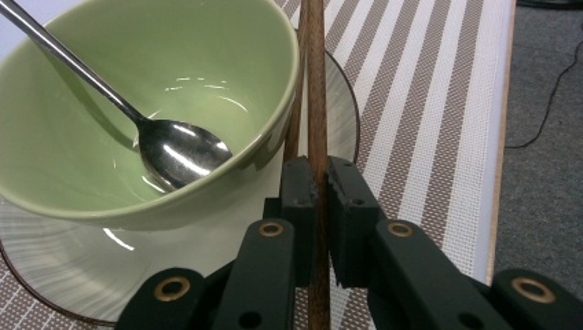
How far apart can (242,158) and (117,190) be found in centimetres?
9.1

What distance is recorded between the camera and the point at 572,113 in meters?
0.93

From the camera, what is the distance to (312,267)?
7.8 centimetres

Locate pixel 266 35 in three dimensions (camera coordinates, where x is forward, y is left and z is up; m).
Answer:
(0.134, 0.011, 0.058)

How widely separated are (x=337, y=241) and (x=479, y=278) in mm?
88

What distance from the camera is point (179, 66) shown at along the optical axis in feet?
0.56

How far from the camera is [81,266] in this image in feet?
0.42

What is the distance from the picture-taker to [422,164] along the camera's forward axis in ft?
0.54

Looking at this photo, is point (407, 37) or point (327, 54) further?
point (407, 37)

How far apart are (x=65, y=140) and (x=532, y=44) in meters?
1.45

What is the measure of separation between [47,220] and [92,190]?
1.29 inches

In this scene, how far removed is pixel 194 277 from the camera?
0.06 meters

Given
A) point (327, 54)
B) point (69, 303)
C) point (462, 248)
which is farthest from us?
point (327, 54)

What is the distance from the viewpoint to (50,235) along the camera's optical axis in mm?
138

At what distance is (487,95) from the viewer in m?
0.18

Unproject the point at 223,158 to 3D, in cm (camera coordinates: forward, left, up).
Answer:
(13.8, 3.1, 0.2)

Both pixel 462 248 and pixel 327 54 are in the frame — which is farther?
pixel 327 54

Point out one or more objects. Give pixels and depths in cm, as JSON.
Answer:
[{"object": "green bowl", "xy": [138, 96], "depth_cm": 17.0}, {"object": "wooden chopsticks", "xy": [315, 83], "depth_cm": 10.7}]
